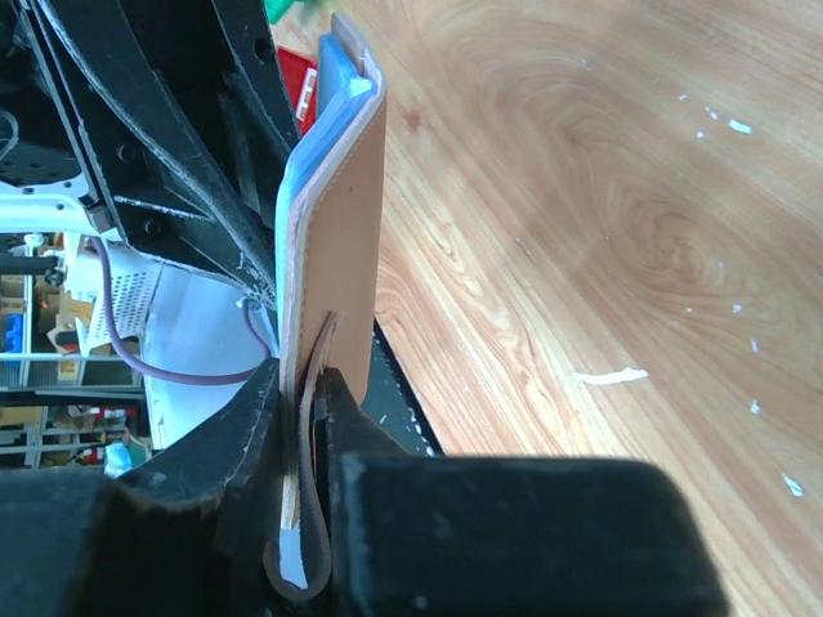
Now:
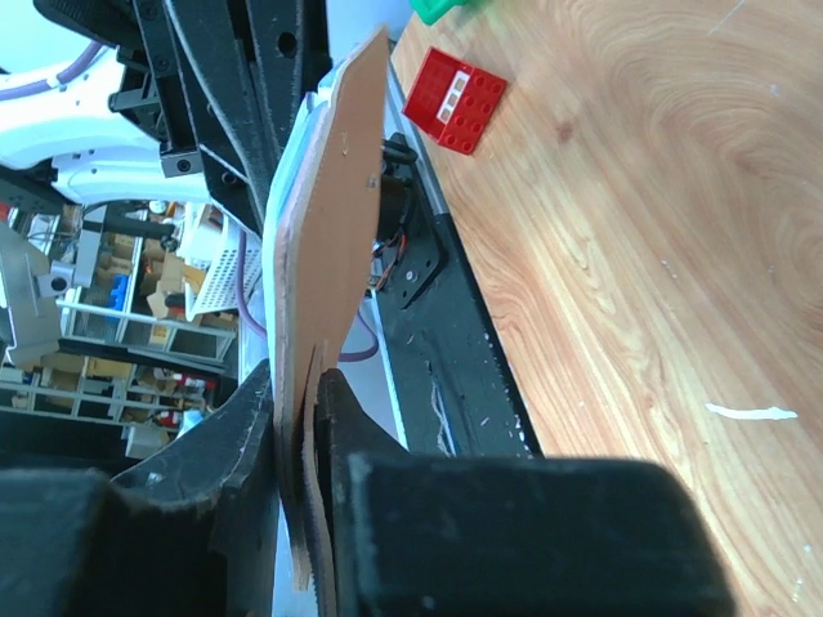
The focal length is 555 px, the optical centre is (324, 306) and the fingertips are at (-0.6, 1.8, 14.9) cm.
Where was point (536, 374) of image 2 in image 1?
[422, 364]
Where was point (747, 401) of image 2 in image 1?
[605, 365]
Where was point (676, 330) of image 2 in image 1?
[537, 305]
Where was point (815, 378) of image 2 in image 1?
[657, 335]
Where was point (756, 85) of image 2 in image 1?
[570, 61]
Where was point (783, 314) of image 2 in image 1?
[623, 279]
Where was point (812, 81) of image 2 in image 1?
[614, 54]
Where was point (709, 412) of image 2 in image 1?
[575, 381]
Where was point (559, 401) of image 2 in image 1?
[446, 389]
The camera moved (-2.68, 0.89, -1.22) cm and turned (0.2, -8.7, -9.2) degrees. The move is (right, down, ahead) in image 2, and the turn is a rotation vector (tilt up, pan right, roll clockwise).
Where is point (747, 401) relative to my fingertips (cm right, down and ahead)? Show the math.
Match in image 1: (605, 365)
Lens distortion: too large to triangulate
Depth ≈ 23.0 cm
Right of the camera ≈ 17.8 cm
Down from the camera ≈ 4.0 cm
Offset = (right, down, depth) - fingertips = (17.8, 4.0, 23.0) - (-0.6, 1.8, 14.9) = (18.4, 2.2, 8.1) cm
Would closing now pinch that exact spot? no
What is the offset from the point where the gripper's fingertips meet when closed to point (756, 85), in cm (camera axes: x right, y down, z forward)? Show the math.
Match in image 1: (570, 61)
Lens distortion: small, but the shift is too small to rely on once the turn is undone
Depth ≈ 25.2 cm
Right of the camera ≈ 19.9 cm
Down from the camera ≈ -10.2 cm
Offset = (right, down, depth) - fingertips = (19.9, -10.2, 25.2) - (-0.6, 1.8, 14.9) = (20.5, -12.0, 10.3) cm
Would closing now pinch that exact spot? no
